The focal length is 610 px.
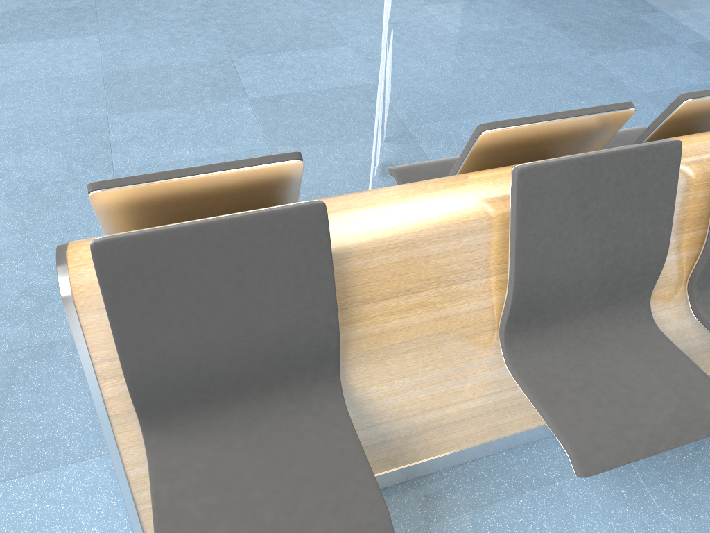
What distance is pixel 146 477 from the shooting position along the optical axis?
1.54 metres

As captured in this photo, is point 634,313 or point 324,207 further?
point 634,313

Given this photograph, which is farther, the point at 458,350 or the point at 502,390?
the point at 502,390

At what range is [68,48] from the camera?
3698mm

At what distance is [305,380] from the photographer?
153 centimetres

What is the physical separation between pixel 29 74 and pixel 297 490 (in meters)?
3.11

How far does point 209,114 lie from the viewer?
324 centimetres

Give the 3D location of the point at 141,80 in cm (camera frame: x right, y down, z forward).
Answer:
(-121, -105, 347)

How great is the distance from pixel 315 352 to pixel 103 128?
7.23 ft

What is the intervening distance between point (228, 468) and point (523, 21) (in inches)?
153

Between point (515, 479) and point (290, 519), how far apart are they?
822 millimetres

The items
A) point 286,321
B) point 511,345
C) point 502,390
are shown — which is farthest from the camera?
point 502,390

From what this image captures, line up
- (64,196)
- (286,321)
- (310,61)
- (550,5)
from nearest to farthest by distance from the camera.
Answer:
(286,321) < (64,196) < (310,61) < (550,5)

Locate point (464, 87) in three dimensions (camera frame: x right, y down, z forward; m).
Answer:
(0.64, -1.04, 3.58)

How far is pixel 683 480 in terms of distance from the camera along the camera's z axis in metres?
1.88

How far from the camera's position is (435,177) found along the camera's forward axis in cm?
225

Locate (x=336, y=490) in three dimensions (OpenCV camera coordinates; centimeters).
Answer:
(-4, 50, 138)

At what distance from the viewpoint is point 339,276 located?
1491mm

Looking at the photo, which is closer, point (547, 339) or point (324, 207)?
point (324, 207)

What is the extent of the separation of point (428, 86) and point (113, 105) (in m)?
1.75

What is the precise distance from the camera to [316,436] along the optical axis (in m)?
1.50

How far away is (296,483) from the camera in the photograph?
140 cm

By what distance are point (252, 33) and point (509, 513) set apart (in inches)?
130
